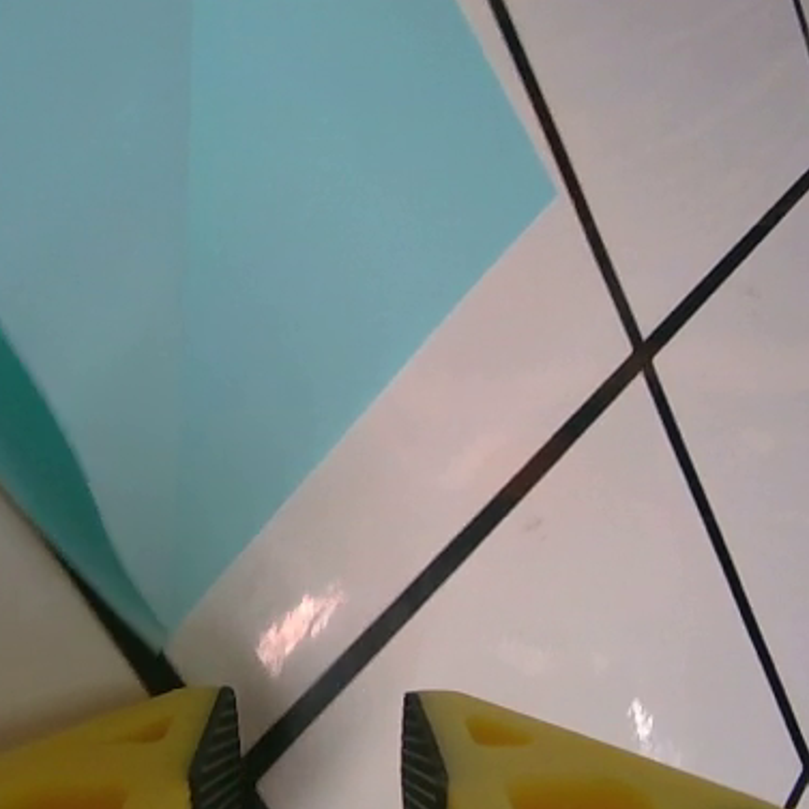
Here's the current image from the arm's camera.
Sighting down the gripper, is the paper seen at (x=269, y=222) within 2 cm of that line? No
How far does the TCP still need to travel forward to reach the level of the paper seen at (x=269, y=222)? 3.6 cm
